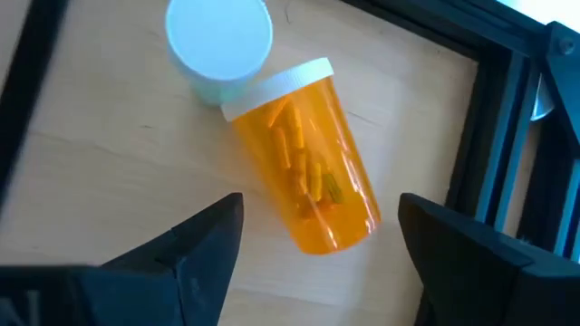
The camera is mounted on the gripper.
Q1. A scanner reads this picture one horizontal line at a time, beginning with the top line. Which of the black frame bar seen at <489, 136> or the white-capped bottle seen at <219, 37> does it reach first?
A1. the white-capped bottle

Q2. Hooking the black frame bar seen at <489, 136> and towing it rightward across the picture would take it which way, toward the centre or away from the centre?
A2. away from the centre

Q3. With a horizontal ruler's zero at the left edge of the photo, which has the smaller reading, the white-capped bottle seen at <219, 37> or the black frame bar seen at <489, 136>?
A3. the white-capped bottle

